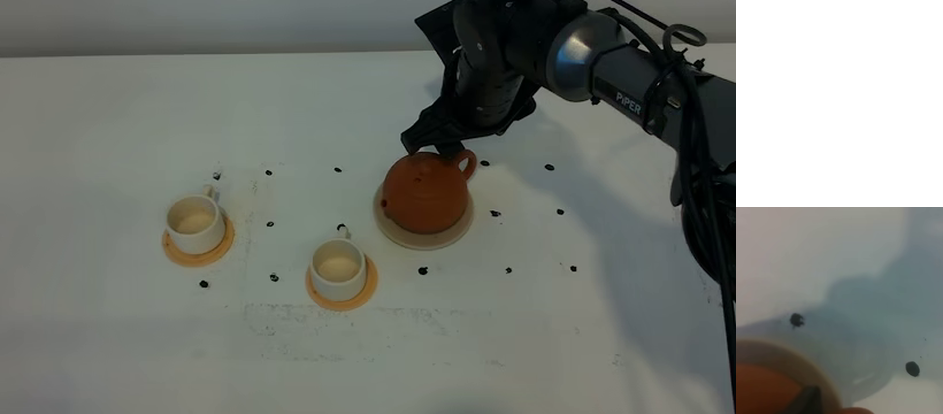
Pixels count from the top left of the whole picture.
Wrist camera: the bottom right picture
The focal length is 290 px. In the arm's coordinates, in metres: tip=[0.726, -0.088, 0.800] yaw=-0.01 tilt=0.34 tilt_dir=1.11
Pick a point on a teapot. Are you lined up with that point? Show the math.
Teapot: at (749, 398)
Going straight down, the gripper lands at: (865, 367)
Error right in the picture ≈ -0.063 m
Error up in the picture ≈ -0.010 m
Picture right, in the arm's axes = (cos(yaw), sin(yaw)) = (cos(-0.01), sin(-0.01)) = (1.000, -0.010)
Picture up, in the arm's axes = (-sin(yaw), cos(yaw)) = (0.010, 1.000)
Move = error right × picture right + error up × picture up = -0.063 × (1.000, -0.010) + (-0.010) × (0.010, 1.000) = (-0.063, -0.009) m
Target = tip + move = (0.726, -0.088) + (-0.063, -0.009) = (0.663, -0.097) m
Length of the move = √((-0.063)² + (-0.009)²) = 0.064 m
Lined up (within 0.02 m)? 0.064 ≥ 0.02, so no
